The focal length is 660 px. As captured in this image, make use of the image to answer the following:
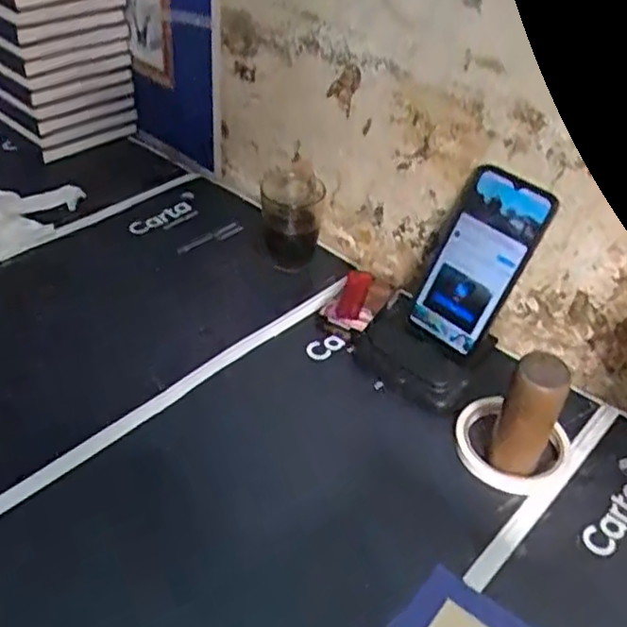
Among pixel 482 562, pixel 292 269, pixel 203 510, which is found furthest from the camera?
pixel 292 269

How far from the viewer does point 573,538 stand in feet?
1.639

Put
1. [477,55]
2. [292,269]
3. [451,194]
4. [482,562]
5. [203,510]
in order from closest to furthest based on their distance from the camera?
1. [482,562]
2. [203,510]
3. [477,55]
4. [451,194]
5. [292,269]

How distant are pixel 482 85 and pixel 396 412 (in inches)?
12.04

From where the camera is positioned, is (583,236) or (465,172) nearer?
(583,236)

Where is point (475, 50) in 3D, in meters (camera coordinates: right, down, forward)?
(0.145, -0.235, 0.589)

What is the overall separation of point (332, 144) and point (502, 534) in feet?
1.572

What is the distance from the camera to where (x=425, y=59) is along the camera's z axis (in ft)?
2.076

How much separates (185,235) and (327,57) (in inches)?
10.67

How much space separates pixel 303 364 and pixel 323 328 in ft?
0.160

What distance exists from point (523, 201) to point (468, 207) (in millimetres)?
53

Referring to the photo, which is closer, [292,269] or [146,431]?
[146,431]

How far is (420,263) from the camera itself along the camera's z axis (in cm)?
73.4

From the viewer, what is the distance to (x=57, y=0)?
3.055 feet

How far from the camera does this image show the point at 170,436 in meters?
0.558

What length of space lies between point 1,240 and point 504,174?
532 mm

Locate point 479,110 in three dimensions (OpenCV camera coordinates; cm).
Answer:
(15.3, -18.8, 60.9)

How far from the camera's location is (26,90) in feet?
2.864

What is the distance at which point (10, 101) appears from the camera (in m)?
0.863

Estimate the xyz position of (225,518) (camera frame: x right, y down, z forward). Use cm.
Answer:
(-7.1, 16.6, 53.2)

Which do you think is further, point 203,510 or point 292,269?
point 292,269

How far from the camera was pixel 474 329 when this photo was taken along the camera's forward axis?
24.40 inches

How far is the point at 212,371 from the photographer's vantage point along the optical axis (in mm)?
611
